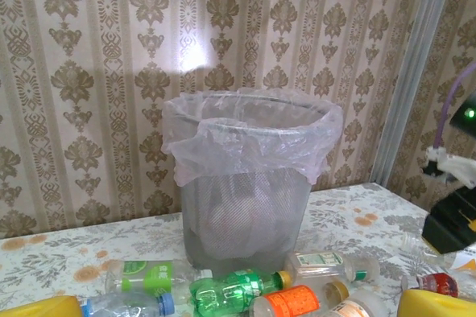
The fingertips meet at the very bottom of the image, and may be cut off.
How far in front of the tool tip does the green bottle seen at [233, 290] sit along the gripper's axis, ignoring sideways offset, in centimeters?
roughly 28.1 centimeters
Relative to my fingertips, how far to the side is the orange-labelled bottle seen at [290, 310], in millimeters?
77 millimeters to the right
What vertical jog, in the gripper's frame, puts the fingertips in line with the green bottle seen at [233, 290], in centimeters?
25.6 centimeters down
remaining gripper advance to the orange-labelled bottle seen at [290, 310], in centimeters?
roughly 24.4 centimeters
